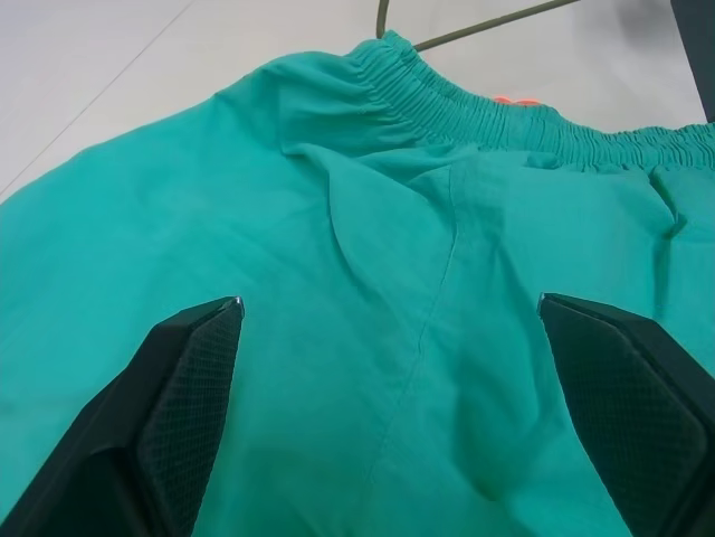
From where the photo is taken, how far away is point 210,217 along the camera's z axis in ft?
0.59

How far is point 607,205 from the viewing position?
0.17m

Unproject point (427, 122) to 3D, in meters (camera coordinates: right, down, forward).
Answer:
(0.031, -0.066, 0.198)

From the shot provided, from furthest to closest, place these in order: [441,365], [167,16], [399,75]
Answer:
[167,16] > [399,75] > [441,365]

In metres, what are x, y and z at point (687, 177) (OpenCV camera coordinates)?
(0.140, -0.039, 0.185)

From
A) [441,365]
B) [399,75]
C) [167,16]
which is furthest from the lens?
[167,16]

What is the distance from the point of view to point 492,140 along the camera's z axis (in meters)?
0.20

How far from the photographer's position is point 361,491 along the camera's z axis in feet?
0.41

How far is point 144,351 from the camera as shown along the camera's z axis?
0.232 ft

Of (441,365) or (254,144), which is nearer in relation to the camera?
(441,365)

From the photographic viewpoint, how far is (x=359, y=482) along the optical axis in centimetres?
12.5

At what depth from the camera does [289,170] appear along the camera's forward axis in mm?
197

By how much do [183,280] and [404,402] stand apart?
0.306 ft

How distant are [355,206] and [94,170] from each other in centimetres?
11.8

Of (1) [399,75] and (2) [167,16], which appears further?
(2) [167,16]

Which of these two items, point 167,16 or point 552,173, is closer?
point 552,173

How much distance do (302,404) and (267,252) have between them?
0.06 meters

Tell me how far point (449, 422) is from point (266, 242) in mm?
95

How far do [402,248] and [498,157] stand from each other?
0.06 meters

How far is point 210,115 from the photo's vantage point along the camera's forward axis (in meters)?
0.21

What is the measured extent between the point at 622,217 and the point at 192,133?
190 mm

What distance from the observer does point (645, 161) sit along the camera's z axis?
0.19m

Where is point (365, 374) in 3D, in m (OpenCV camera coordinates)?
(0.003, 0.033, 0.140)
